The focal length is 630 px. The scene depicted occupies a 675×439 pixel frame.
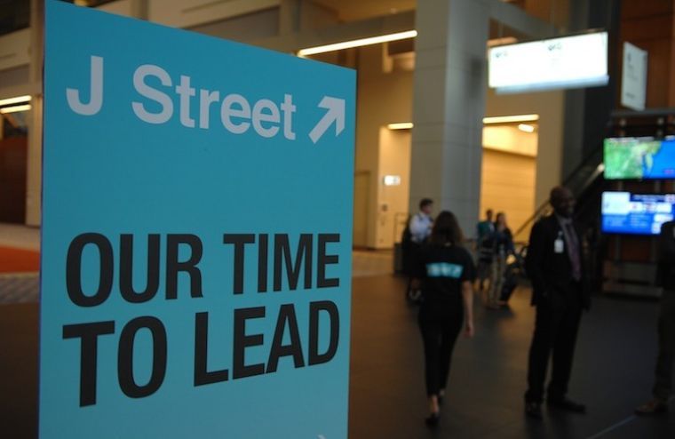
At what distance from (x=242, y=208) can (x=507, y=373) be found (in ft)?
17.1

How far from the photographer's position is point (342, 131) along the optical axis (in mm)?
1479

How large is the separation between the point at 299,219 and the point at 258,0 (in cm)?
1765

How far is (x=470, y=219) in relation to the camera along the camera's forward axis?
45.0ft

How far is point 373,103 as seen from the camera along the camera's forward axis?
21625 millimetres

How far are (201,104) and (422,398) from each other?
4279mm

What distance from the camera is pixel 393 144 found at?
21.8 m

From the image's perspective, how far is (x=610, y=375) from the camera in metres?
6.03

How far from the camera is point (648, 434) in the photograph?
442 centimetres

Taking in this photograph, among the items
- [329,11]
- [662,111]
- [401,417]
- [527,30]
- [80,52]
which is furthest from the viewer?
[329,11]

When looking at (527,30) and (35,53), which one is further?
(527,30)

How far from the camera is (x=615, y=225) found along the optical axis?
12227mm

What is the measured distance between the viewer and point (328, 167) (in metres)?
1.45

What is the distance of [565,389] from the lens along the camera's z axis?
5062mm

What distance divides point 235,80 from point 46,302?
565 mm

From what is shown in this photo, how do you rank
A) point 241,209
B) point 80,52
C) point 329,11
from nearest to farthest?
1. point 80,52
2. point 241,209
3. point 329,11

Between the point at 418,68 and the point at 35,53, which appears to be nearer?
the point at 35,53

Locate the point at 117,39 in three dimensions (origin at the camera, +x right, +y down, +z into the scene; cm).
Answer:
(-40, -33, 113)

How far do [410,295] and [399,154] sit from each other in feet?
40.1

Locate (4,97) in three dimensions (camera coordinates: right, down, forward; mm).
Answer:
(-1046, -384, 1967)

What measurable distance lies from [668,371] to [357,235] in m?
17.6

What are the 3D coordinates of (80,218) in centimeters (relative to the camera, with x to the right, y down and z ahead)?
(-45, 0, 109)

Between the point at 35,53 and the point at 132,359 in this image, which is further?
the point at 35,53
